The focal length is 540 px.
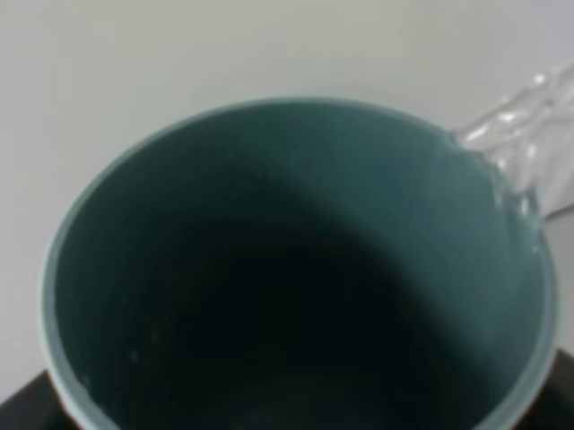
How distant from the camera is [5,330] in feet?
0.922

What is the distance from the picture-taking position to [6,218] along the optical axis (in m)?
0.300

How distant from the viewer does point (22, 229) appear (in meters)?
0.297

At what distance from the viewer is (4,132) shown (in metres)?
0.314

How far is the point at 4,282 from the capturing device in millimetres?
289

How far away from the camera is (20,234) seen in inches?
11.68
